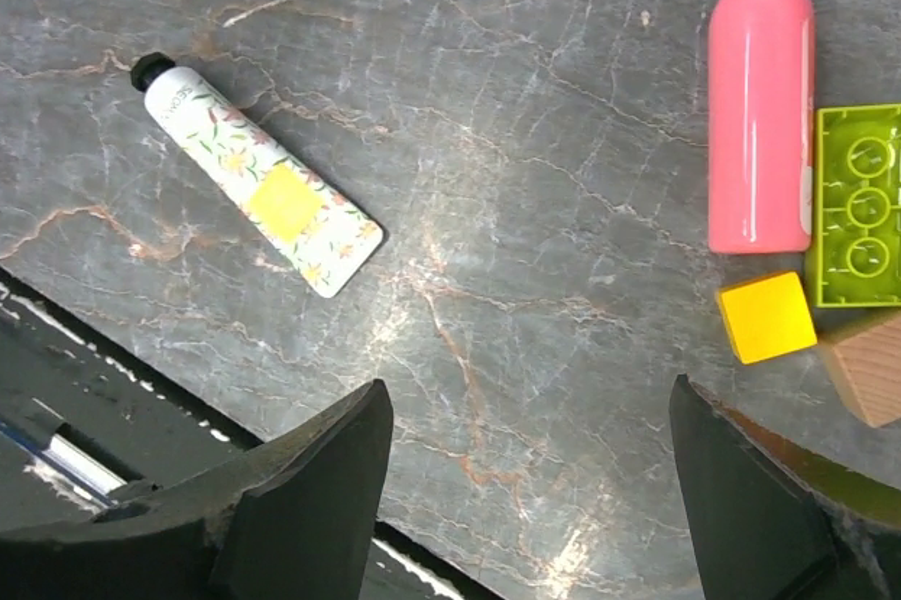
Input: What's the distance from the claw tips to the yellow block seen at (762, 304)? Measure in cm.
Output: About 9.6 centimetres
Input: Is the green brick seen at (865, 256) right of the gripper or left of it?
Output: Right
Input: Depth to the green brick, please. Measure in cm.
Output: About 20.4 centimetres
